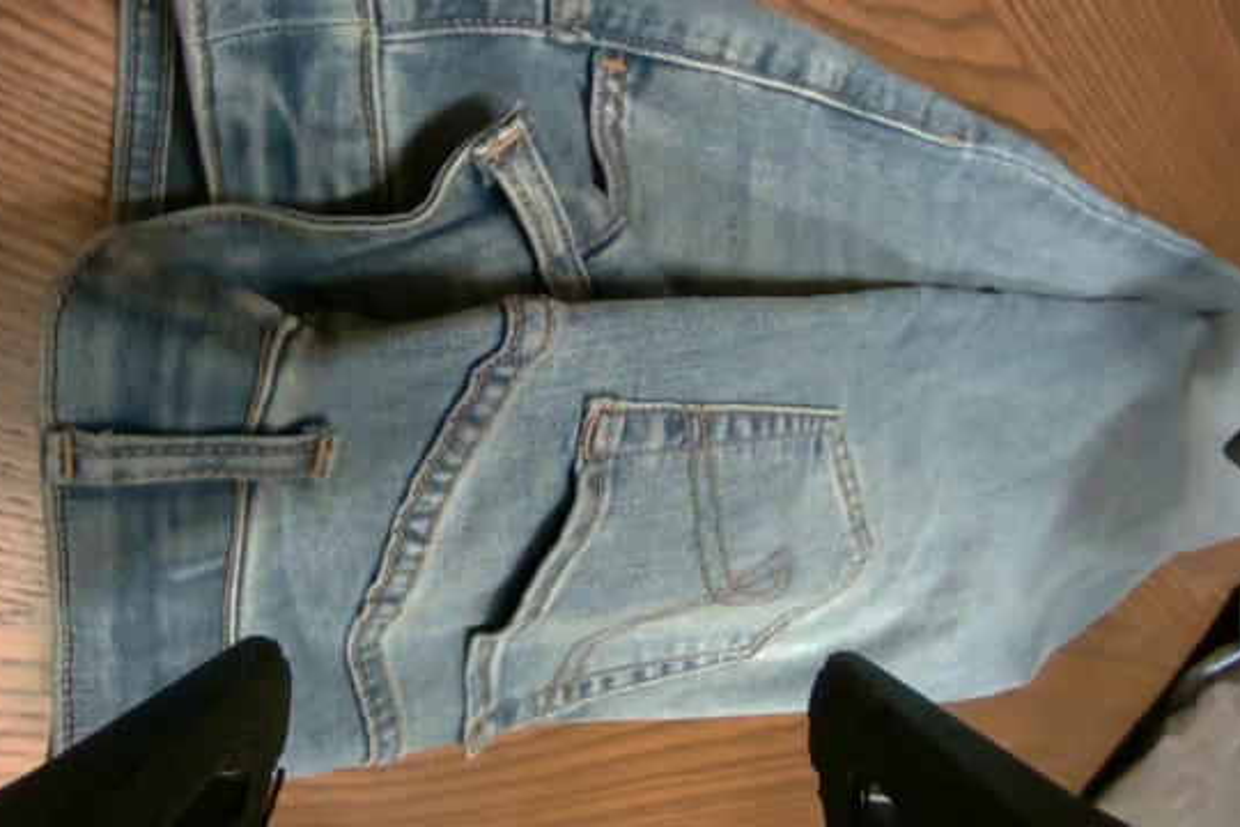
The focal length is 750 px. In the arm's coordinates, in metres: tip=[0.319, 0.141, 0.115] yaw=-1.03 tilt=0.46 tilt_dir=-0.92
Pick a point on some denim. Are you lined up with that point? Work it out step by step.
Denim: at (628, 371)
Spot straight below the gripper: (356, 391)
Error right in the image ≈ 0.078 m
Error up in the image ≈ -0.006 m (measured parallel to the ground, though from here the point appears above the landing spot)
Image right, in the arm's axes = (cos(yaw), sin(yaw)) = (cos(-1.03), sin(-1.03)) = (0.515, -0.857)
Image up, in the arm's axes = (-sin(yaw), cos(yaw)) = (0.857, 0.515)
Move = error right · image right + error up · image up = 0.078 · (0.515, -0.857) + (-0.006) · (0.857, 0.515) = (0.035, -0.070) m
Goal = tip + move = (0.319, 0.141) + (0.035, -0.070) = (0.354, 0.071) m
Distance to move = √(0.035² + (-0.070)²) = 0.078 m
Lined up (within 0.02 m)? 0.078 ≥ 0.02, so no
